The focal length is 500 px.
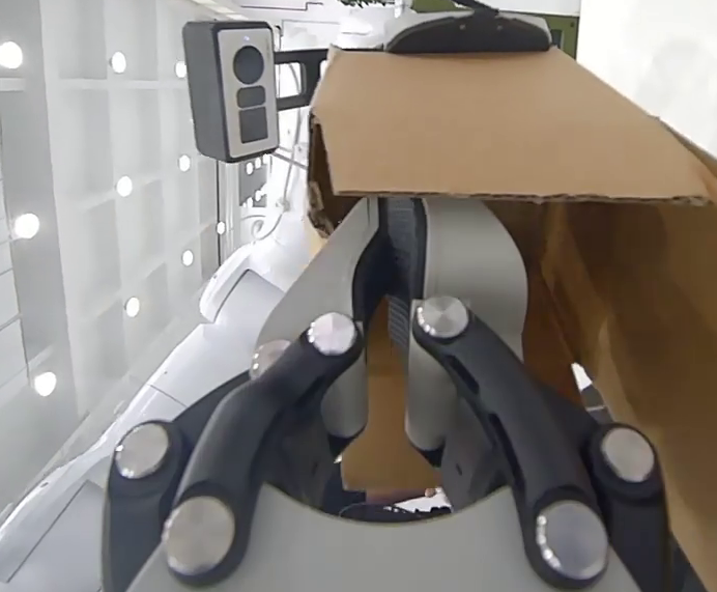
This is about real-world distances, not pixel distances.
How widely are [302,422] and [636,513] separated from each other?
4.8cm

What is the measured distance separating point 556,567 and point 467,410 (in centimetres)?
3.1

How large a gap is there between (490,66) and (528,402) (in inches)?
4.35

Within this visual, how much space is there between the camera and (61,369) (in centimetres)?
483.9

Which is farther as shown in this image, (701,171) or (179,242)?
(179,242)

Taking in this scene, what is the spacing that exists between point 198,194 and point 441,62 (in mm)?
6648

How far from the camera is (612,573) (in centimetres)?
5.9

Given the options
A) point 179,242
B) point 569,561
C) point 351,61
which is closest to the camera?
point 569,561

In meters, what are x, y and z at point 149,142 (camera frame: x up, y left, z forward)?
(1.634, 2.290, 5.341)

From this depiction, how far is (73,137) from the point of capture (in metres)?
4.392

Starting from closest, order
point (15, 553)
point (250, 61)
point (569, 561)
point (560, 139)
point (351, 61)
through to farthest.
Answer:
1. point (569, 561)
2. point (560, 139)
3. point (351, 61)
4. point (250, 61)
5. point (15, 553)

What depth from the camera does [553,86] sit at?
129 mm

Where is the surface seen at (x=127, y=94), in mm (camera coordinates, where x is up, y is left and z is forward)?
(2003, 2369, 4911)

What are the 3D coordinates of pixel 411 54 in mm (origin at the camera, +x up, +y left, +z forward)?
(80, -16, 155)

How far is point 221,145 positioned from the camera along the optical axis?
0.791 feet

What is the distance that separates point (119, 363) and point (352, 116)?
604.5 centimetres

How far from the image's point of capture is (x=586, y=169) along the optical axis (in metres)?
0.099

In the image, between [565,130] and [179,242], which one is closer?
[565,130]

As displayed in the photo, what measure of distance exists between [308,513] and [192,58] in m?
0.226

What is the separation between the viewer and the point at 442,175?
99 millimetres

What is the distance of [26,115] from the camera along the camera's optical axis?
3.998 meters

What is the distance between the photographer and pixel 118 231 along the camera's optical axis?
5.179m

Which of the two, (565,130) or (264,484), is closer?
(264,484)
